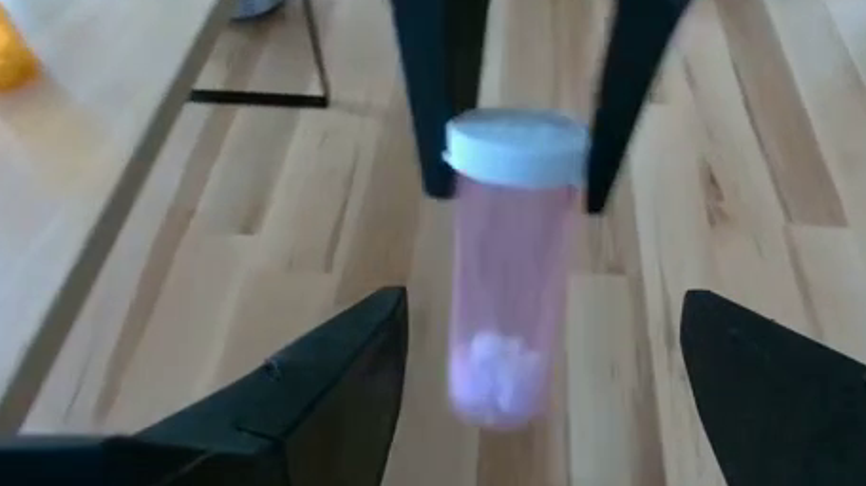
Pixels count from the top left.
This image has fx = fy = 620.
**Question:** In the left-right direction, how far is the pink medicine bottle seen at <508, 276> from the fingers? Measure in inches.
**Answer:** left: 0.4 inches

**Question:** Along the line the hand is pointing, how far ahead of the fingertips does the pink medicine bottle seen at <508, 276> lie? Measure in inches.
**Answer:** 0.4 inches

